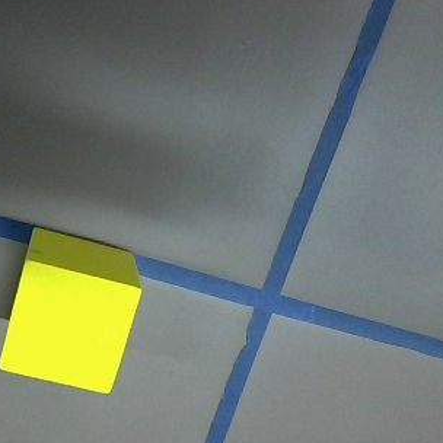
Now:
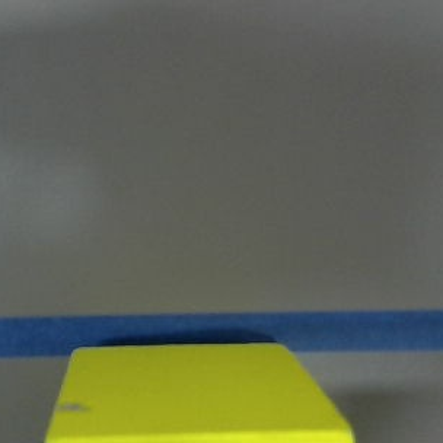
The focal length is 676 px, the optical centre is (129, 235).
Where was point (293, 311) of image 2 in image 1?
[154, 258]
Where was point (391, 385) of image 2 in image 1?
[187, 306]
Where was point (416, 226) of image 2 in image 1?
[222, 236]
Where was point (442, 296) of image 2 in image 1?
[223, 272]
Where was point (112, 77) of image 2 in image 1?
[105, 122]
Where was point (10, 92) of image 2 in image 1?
[54, 113]
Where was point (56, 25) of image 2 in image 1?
[86, 88]
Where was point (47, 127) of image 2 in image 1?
[66, 135]
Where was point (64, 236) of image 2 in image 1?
[57, 190]
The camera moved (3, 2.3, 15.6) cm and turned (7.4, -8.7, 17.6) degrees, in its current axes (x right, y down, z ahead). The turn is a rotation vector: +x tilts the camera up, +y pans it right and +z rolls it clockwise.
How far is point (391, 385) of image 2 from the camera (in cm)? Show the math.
Same point in image 1: (187, 306)
Lens distortion: small
With the camera's turn undone = (187, 306) rotated by (-7.4, 8.7, -17.6) degrees = (327, 360)
Disparity in x = 327 - 391 = -64 px
Pixels from centre = 327 - 129 = 198 px
Depth = (focal length × move right - pixels from centre × move ahead) / disparity = (676 × 3 - 198 × 15.6) / (-64) = (2028 - 3088.8) / (-64) = -1060.8 / (-64) = 16.6 cm
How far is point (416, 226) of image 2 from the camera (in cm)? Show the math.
Same point in image 1: (222, 236)
Lens distortion: small
With the camera's turn undone = (222, 236) rotated by (-7.4, 8.7, -17.6) degrees = (338, 279)
Disparity in x = 338 - 416 = -78 px
Pixels from centre = 338 - 129 = 209 px
Depth = (focal length × move right - pixels from centre × move ahead) / disparity = (676 × 3 - 209 × 15.6) / (-78) = (2028 - 3260.4) / (-78) = -1232.4 / (-78) = 15.8 cm
